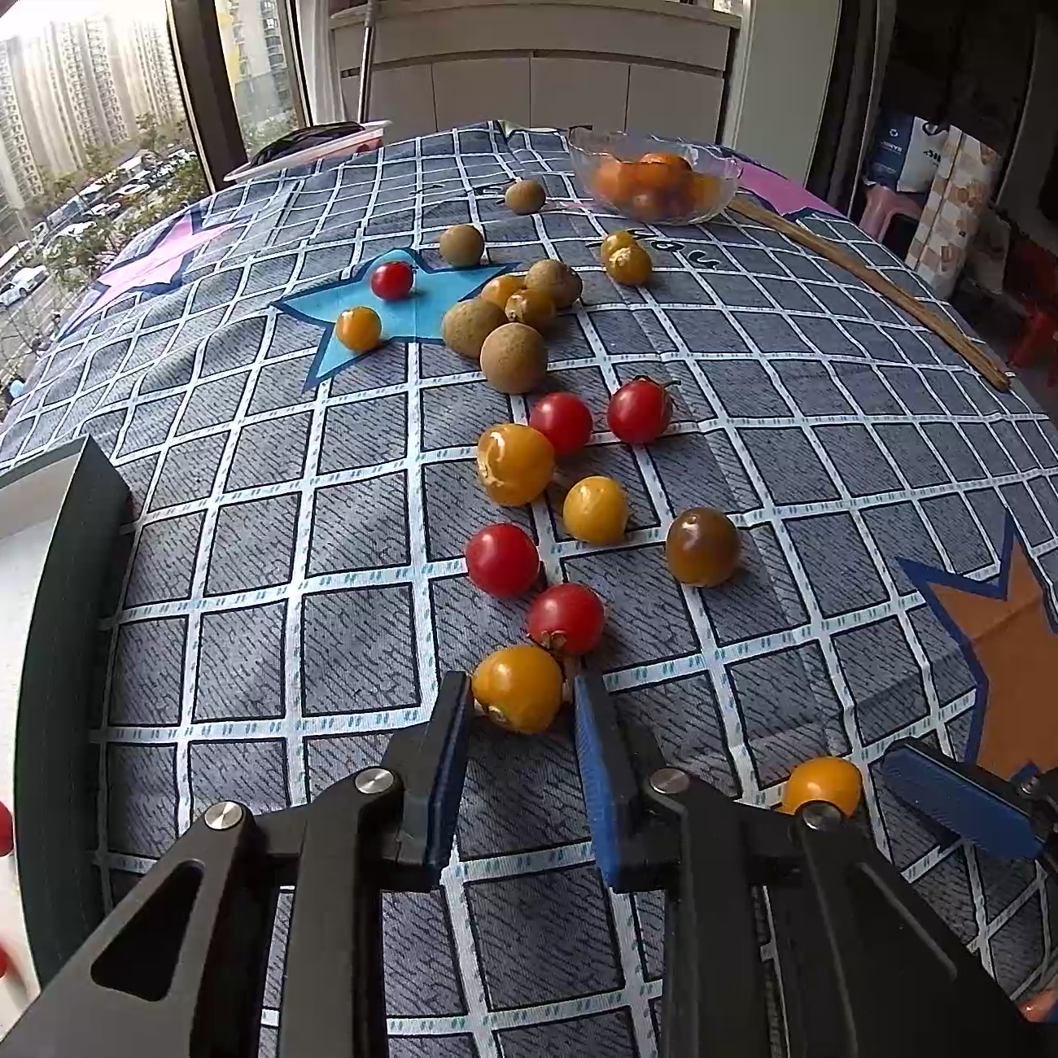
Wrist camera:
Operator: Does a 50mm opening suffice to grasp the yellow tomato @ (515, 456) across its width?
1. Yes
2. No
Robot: 1.
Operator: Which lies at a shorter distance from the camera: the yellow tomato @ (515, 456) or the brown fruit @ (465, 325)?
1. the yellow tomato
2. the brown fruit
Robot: 1.
